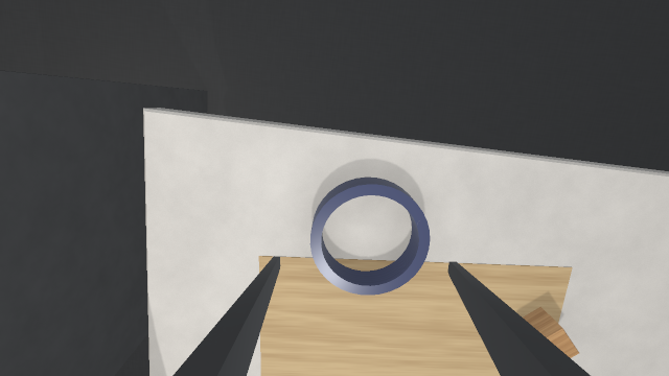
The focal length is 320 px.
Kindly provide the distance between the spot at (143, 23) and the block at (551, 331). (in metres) 1.208 metres or so.
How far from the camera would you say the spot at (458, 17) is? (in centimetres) I'd estimate 98.2 centimetres.
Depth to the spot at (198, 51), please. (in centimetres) About 100.2 centimetres from the camera.
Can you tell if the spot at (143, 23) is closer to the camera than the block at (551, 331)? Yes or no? no
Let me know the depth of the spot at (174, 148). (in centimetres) That's 25.7 centimetres.
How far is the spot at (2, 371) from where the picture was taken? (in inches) Roughly 17.2 inches.
